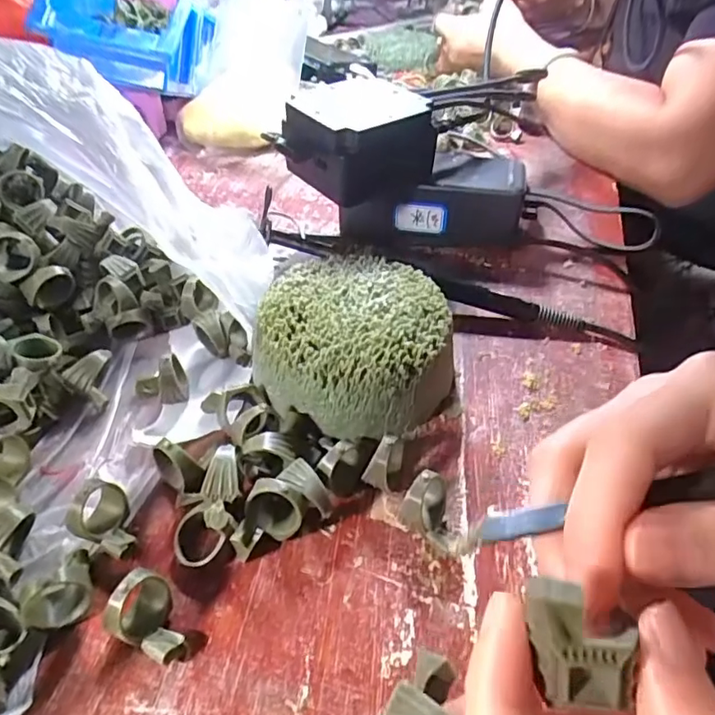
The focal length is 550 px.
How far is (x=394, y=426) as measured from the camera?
0.28 metres

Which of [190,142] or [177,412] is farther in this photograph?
[190,142]

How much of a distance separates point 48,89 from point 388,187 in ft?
0.67

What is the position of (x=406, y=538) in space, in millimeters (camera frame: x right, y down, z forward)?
(21, 80, 245)

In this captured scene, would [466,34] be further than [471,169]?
Yes

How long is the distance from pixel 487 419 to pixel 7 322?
26.7 cm

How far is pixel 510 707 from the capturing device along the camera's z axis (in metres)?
0.11

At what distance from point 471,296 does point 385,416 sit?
0.12 m

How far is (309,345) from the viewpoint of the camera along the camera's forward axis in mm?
267

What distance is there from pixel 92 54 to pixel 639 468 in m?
0.53

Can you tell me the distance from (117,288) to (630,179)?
0.42m

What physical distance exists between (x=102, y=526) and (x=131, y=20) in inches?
19.25

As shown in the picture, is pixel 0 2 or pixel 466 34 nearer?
pixel 0 2

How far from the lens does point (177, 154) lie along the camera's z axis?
529mm

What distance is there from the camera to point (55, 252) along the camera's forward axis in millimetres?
318

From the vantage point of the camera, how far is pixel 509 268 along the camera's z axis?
390 millimetres

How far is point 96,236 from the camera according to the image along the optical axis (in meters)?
0.33

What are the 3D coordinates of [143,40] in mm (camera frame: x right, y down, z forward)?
(-178, -264, 453)

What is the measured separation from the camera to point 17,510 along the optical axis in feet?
0.77

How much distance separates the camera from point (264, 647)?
0.699 ft

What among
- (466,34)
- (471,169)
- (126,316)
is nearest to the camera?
(126,316)

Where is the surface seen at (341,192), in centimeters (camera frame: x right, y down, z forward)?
(-1.0, -10.4, 34.6)

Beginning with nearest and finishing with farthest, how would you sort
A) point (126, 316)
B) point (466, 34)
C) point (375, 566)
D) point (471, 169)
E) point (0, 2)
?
point (375, 566)
point (126, 316)
point (471, 169)
point (0, 2)
point (466, 34)
